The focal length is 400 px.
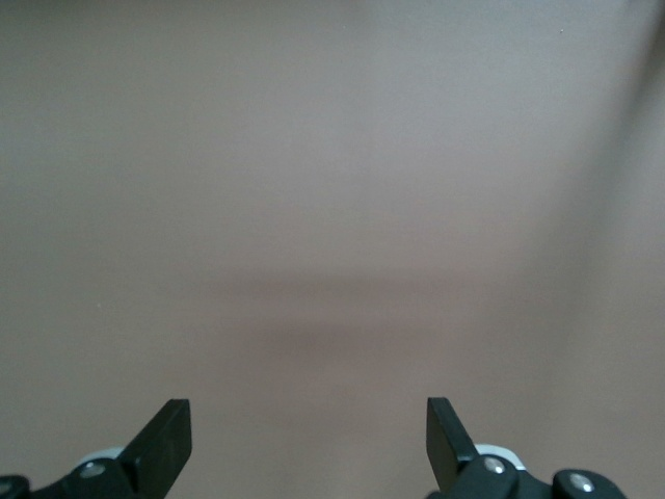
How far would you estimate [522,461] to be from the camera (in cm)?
63.4

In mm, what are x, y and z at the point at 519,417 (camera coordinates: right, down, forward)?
(286, 255, 623)

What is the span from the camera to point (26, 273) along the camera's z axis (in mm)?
608

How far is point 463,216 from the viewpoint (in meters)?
0.58

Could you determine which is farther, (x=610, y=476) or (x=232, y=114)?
(x=610, y=476)

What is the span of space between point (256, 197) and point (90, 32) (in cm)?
31.7

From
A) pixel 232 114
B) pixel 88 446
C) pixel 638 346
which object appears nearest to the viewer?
pixel 232 114

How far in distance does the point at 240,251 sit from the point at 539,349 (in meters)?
0.47

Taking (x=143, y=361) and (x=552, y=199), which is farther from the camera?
(x=143, y=361)

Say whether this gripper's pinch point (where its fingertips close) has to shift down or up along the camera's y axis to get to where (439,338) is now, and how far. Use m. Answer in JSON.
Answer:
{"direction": "down", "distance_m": 0.065}

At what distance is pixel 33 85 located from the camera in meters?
0.56

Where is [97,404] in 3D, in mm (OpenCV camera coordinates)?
(-382, 241, 639)

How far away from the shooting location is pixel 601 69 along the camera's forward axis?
0.54 metres

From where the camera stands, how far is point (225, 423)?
63.8 cm

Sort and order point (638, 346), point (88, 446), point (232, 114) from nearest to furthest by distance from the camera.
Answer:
point (232, 114)
point (638, 346)
point (88, 446)

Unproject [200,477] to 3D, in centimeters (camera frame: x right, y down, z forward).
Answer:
(-22.2, 36.6, 65.4)

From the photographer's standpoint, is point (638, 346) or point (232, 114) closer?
point (232, 114)

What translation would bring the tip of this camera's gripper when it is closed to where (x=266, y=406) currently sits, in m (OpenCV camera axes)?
(-0.099, 0.178, 0.467)

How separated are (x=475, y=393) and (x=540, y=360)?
11.1 centimetres

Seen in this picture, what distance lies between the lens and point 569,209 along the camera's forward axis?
57.1cm

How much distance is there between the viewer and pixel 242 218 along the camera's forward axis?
58.6 centimetres

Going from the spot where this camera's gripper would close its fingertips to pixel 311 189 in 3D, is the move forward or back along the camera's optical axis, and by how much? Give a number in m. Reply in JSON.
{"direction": "forward", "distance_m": 0.412}

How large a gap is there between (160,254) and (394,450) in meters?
0.47

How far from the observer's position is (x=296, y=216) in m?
0.58

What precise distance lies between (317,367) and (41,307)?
436 mm

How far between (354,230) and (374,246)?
0.124ft

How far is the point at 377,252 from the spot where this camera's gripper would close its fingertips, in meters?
0.43
